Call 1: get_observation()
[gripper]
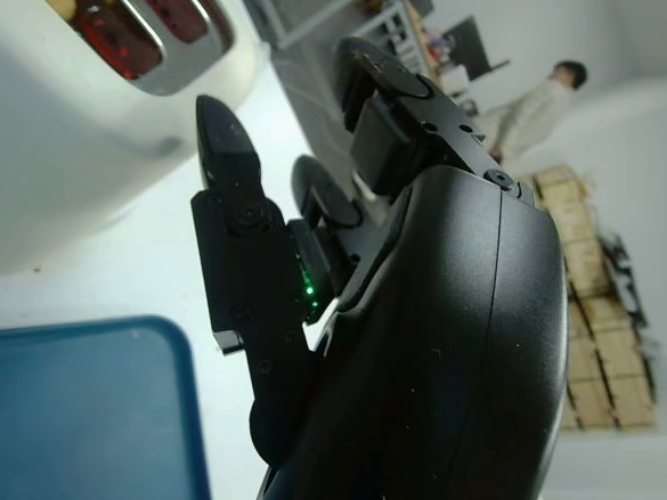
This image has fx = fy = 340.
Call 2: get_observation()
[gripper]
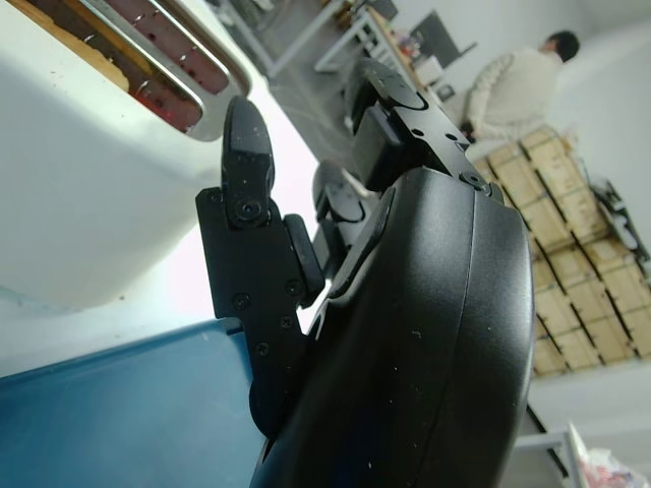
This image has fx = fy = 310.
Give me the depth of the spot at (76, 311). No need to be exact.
From where the picture was taken, the spot at (76, 311) is about 199 mm away.
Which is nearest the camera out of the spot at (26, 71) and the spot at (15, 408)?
Comparing the spot at (26, 71) and the spot at (15, 408), the smaller distance from the camera belongs to the spot at (26, 71).
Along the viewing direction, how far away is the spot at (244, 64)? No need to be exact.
Measured from the camera, the spot at (244, 64) is 182 mm away.
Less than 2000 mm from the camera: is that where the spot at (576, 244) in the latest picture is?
Nope.
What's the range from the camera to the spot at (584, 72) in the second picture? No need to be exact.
Looking through the camera, the spot at (584, 72) in the second picture is about 2339 mm away.
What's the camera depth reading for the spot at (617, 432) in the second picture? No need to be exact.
The distance between the lens and the spot at (617, 432) in the second picture is 2539 mm.
